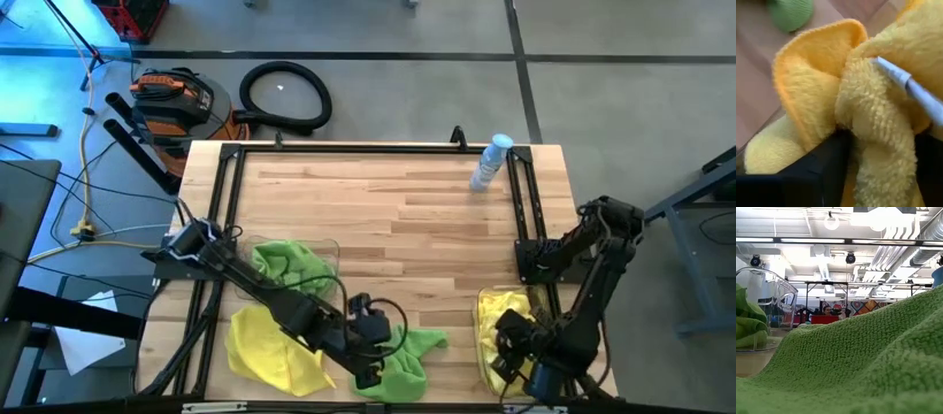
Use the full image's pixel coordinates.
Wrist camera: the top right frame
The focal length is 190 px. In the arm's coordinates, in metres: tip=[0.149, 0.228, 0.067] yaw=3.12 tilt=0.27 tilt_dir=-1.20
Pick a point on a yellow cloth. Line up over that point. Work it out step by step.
Yellow cloth: pixel (917, 75)
Where the gripper would land: (881, 135)
Gap right in the picture ≈ 0.015 m
Gap up in the picture ≈ 0.033 m
Picture right, in the arm's axes = (cos(yaw), sin(yaw)) = (cos(3.12), sin(3.12)) = (-1.000, 0.022)
Picture up, in the arm's axes = (-sin(yaw), cos(yaw)) = (-0.022, -1.000)
Move = gap right × picture right + gap up × picture up = 0.015 × (-1.000, 0.022) + 0.033 × (-0.022, -1.000) = (-0.016, -0.033) m
New position = tip + move = (0.149, 0.228) + (-0.016, -0.033) = (0.133, 0.195) m
Distance to move = √((-0.016)² + (-0.033)²) = 0.037 m
Lined up to begin with (within 0.02 m)? 0.037 ≥ 0.02, so no
